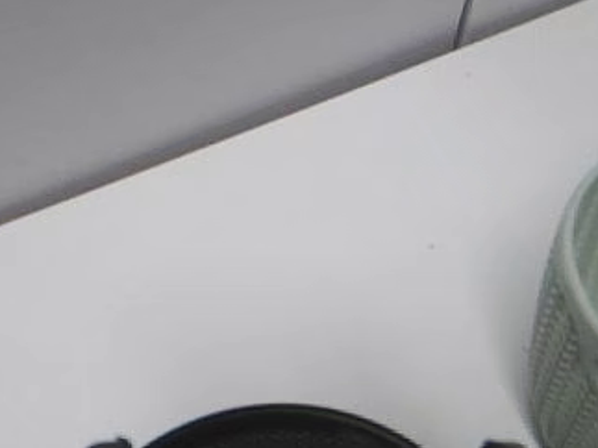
Give the depth of the point at (443, 67) relative to the camera. In metres, please. Just the number.
=> 0.345
Give the depth of the point at (389, 254) relative to the camera. In metres, please. Just the number.
=> 0.299
Give the depth of the point at (458, 167) relative to the camera. In metres, please. Just the number.
=> 0.320
Give the depth of the point at (260, 282) relative to the camera. In metres, please. Just the number.
=> 0.292
Give the depth of the point at (274, 128) relative to the camera. In metres, please. Just the number.
=> 0.328
Give the depth of the point at (191, 149) relative to the camera. In metres, please. Just the number.
=> 0.325
The point at (191, 149) is how far from the point at (274, 128)? In metres, please. Just the number.
=> 0.031
